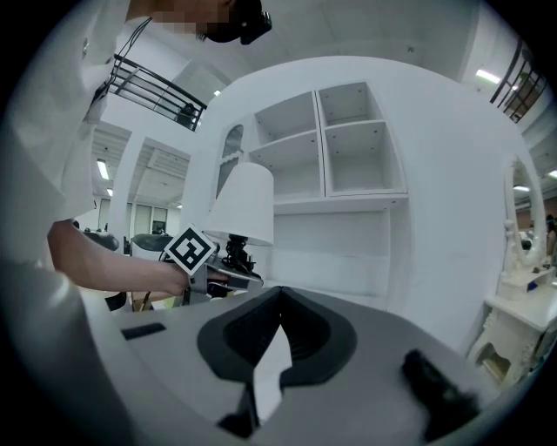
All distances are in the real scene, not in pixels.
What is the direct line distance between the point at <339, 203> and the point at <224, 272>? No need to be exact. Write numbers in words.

Forty-six centimetres

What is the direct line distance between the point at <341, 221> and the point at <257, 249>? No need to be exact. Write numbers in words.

Fifty centimetres

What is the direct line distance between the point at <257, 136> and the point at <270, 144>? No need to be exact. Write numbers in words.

Twenty-four centimetres

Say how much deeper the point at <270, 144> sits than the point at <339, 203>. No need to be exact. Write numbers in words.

Fourteen centimetres

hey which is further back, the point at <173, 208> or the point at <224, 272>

The point at <173, 208>

